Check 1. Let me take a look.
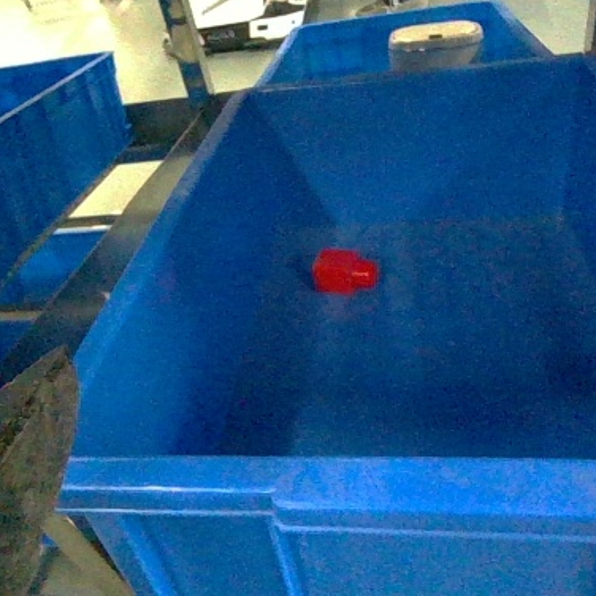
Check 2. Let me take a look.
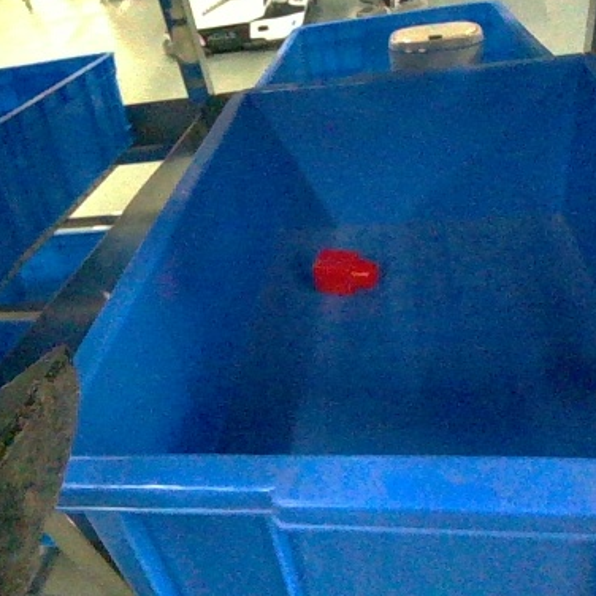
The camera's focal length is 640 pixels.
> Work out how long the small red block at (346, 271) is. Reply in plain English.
68 millimetres.
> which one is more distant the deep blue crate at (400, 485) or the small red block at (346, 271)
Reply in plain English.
My answer is the small red block.
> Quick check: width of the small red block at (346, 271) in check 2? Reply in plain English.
Approximately 46 millimetres.
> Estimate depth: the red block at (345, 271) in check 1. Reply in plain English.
About 619 millimetres from the camera.
